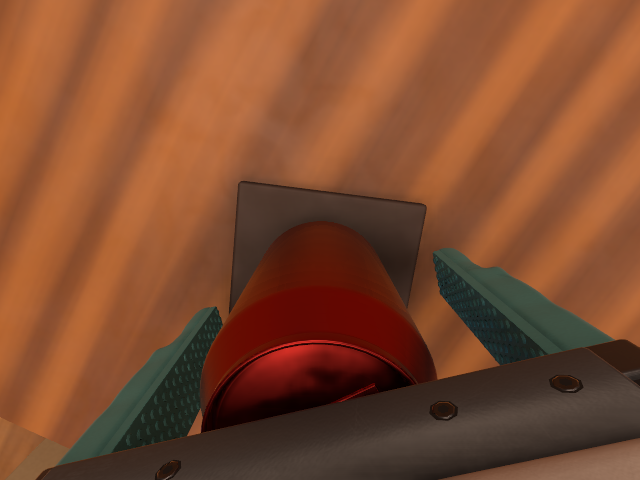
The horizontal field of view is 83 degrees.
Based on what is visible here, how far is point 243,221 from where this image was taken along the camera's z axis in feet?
0.63

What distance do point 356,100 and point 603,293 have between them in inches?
7.00

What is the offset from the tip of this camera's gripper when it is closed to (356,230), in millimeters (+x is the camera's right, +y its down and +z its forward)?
(15, -36, 9)

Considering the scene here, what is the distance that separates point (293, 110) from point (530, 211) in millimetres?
138

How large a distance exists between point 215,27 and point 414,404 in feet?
0.61

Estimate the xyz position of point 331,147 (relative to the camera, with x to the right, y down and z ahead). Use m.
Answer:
(0.006, -0.049, 0.190)

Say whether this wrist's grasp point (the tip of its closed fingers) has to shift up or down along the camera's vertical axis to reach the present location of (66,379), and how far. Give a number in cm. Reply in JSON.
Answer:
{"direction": "down", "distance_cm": 5.5}

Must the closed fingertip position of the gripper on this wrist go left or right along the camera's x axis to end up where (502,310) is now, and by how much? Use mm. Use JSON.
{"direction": "right", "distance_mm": 51}

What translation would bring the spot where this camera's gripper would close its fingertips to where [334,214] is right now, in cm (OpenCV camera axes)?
(0.4, -4.4, 0.7)

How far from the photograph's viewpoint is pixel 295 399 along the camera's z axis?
0.267 ft

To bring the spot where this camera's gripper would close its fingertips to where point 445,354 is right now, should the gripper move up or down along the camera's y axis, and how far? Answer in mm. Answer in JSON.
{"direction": "down", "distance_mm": 38}

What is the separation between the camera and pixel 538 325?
95mm

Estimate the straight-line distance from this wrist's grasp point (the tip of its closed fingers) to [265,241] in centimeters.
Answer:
4.6

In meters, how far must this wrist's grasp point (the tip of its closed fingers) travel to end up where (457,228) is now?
0.08

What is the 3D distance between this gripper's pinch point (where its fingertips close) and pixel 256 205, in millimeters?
62

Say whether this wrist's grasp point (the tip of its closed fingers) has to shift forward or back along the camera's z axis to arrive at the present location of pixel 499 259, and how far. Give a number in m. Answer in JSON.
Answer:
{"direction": "forward", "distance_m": 0.020}

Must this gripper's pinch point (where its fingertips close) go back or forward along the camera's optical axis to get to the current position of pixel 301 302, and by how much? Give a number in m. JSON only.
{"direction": "back", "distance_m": 0.098}

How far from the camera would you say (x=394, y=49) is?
0.586 feet

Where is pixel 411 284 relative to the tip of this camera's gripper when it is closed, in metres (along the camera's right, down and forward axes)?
(0.046, -0.006, 0.016)

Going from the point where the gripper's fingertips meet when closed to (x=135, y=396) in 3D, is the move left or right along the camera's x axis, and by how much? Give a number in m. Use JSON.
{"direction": "left", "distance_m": 0.063}
